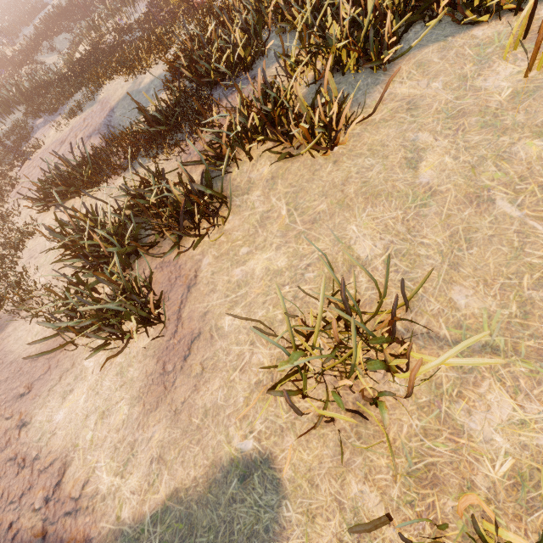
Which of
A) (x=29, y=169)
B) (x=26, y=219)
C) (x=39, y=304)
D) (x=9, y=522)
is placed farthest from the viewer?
(x=29, y=169)

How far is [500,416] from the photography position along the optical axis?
2.66 metres

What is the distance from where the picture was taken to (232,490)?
318 cm

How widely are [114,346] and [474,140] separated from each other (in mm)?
6922

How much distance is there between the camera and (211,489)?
3.26 m

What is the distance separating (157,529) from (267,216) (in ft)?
15.4

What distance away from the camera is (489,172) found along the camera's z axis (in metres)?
3.76

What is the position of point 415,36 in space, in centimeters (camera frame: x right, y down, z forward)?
(286, -467, 541)

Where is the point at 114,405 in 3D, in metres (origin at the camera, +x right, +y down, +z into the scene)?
(-2.53, 2.16, 4.39)

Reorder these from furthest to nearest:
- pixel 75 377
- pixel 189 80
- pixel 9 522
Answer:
pixel 189 80, pixel 75 377, pixel 9 522

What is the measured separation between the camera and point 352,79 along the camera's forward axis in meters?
5.67

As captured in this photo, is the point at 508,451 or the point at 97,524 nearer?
the point at 508,451

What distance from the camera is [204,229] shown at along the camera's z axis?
5680 millimetres

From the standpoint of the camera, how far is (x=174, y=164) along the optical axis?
23.7ft

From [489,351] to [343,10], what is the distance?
22.0 ft

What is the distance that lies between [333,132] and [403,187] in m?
1.96

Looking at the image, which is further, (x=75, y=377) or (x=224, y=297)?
(x=75, y=377)

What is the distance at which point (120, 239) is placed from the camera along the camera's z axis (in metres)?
6.14

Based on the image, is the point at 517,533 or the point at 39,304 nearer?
the point at 517,533

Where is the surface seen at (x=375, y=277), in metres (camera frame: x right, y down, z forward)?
(1.45, 0.08, 3.80)

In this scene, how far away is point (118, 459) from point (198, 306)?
2.43 meters

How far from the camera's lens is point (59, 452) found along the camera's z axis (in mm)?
4227

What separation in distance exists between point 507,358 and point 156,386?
4.63 m
